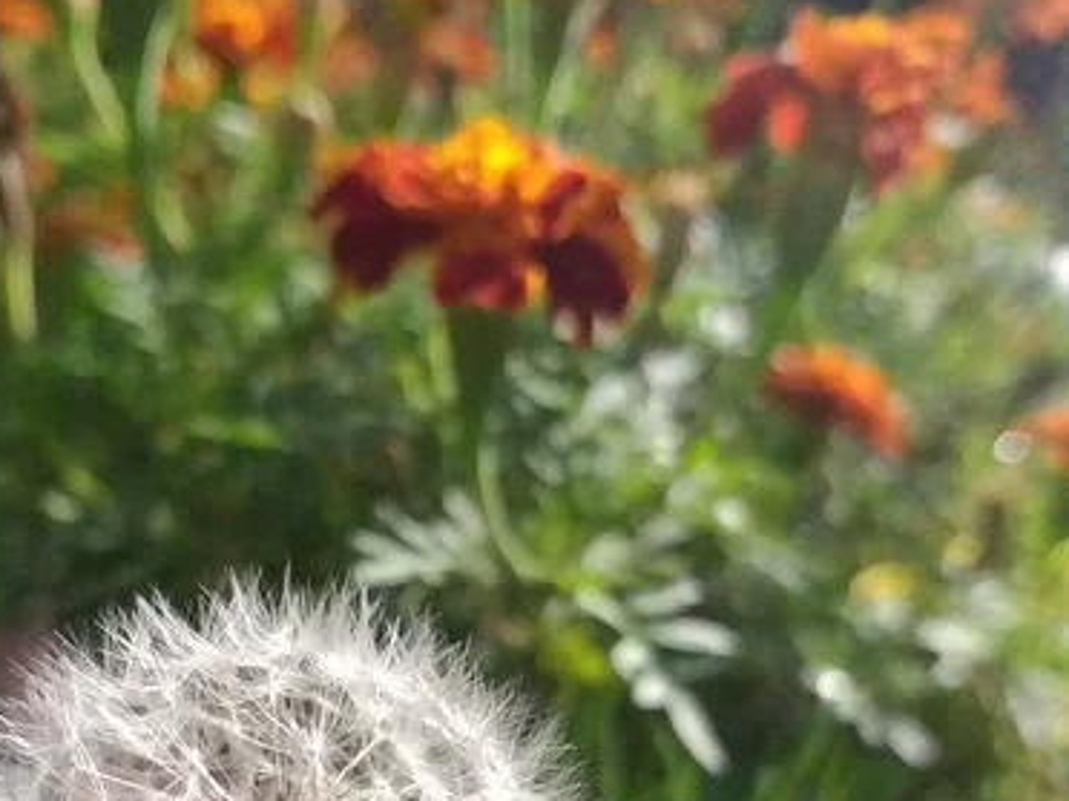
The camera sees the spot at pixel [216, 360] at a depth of 16.6 inches.
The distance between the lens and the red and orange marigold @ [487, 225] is 13.8 inches.
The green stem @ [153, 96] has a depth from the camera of 15.6 inches.
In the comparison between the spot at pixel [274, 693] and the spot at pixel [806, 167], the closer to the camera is the spot at pixel [274, 693].
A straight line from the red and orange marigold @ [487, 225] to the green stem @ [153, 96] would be 2.9 inches long.
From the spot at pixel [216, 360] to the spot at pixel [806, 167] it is 4.0 inches.
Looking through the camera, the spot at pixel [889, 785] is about 16.8 inches away.
